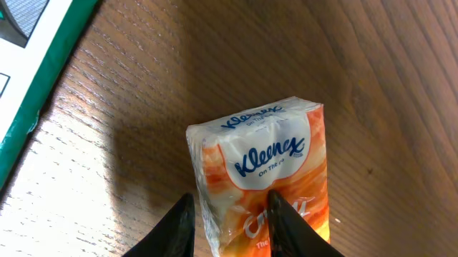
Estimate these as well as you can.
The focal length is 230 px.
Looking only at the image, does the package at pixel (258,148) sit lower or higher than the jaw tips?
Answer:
higher
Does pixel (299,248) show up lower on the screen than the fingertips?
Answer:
yes
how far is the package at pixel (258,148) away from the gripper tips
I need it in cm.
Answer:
3.2
